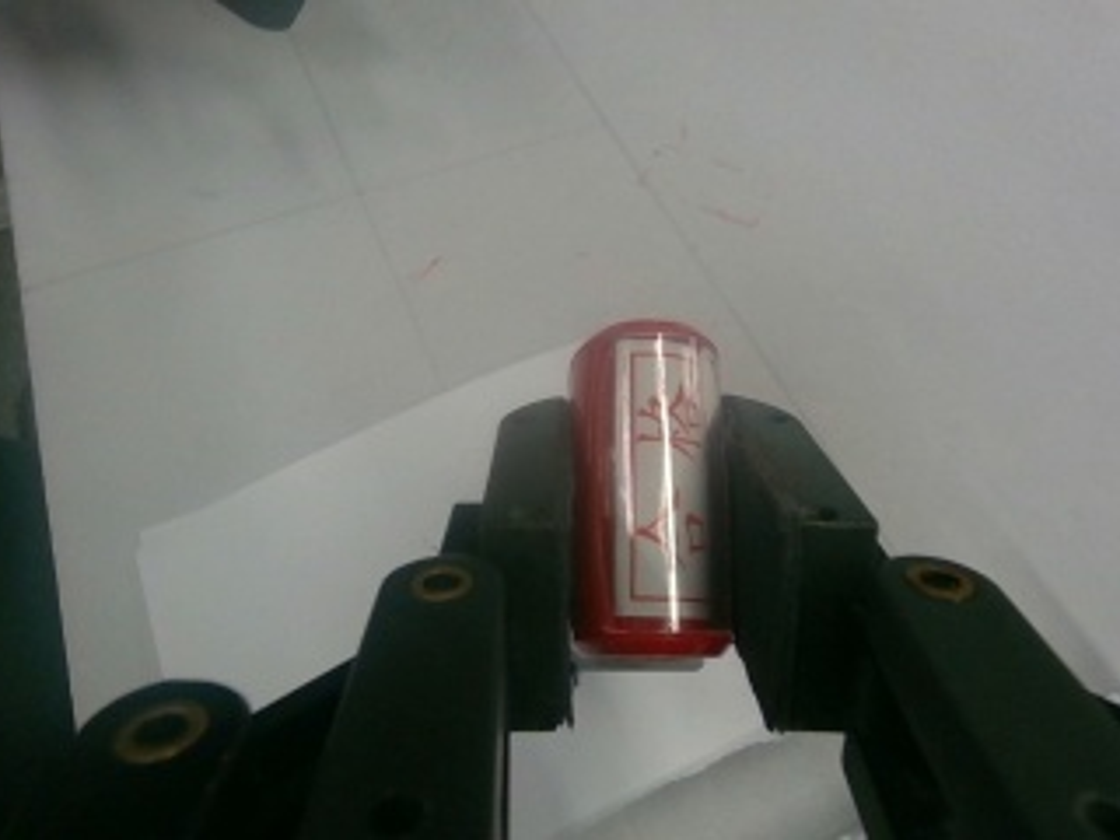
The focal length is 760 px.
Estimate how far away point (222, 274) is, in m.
0.23
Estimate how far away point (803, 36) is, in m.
0.30
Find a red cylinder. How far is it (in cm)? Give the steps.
Position in the image: (645, 397)
Edges: (648, 323), (653, 655)
Size in the image = √((653 − 648)² + (655 − 323)²) = 332 px
Actual size ≈ 4.1 cm
Depth = focal length × actual size ÷ size in the image = 760 × 4.1 ÷ 332 = 9.4 cm
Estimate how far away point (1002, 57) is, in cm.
30.4
